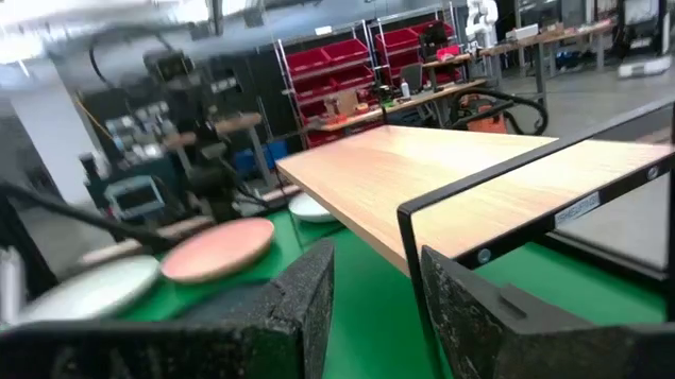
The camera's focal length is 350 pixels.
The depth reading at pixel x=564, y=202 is 7.1 in.
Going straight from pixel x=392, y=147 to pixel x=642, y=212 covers 11.1 in.
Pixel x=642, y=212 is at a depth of 14.7 in.
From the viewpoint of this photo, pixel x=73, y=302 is 21.2 in away.
